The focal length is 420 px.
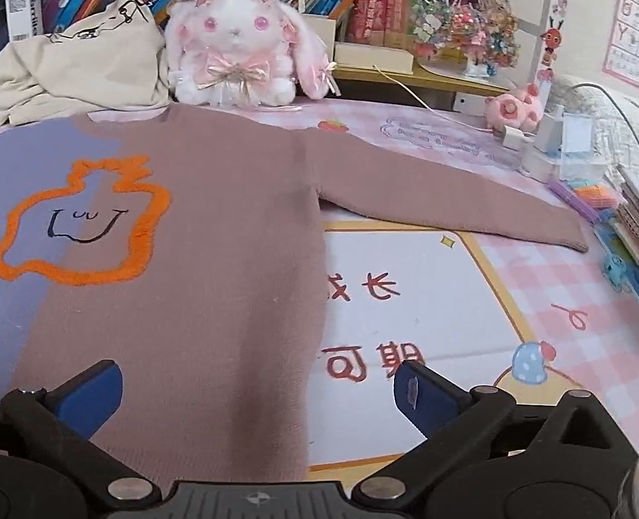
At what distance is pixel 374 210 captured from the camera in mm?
364

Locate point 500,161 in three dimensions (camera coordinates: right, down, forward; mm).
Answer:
(236, -124, 510)

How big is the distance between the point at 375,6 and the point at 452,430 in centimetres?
66.8

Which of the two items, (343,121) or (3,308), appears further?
(343,121)

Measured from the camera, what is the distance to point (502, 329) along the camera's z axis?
28.3 cm

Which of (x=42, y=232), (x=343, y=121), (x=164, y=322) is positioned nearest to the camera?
(x=164, y=322)

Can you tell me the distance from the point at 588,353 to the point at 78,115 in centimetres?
58.0

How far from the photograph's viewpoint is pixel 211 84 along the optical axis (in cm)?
50.1

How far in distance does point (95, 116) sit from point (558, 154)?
0.594 meters

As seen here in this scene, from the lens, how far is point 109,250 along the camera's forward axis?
0.922 ft

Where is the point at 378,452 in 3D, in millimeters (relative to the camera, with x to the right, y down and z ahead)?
(33, 98, 204)

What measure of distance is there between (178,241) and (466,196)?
0.277 metres

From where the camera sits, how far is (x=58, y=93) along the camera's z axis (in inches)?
18.75

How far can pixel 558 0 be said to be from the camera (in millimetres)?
518

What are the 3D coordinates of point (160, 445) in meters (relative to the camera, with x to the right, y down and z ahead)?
(-0.074, 0.090, 0.181)

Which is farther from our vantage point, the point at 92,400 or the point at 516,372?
the point at 516,372

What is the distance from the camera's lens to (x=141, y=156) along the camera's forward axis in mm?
387

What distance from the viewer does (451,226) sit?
14.48 inches

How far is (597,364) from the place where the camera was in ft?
0.877

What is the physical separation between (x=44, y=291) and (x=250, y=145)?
25.6 cm

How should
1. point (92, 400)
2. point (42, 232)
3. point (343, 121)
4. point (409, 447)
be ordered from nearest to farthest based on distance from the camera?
point (92, 400) < point (409, 447) < point (42, 232) < point (343, 121)

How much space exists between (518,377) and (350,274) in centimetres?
13.9

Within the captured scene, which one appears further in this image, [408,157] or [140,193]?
[408,157]
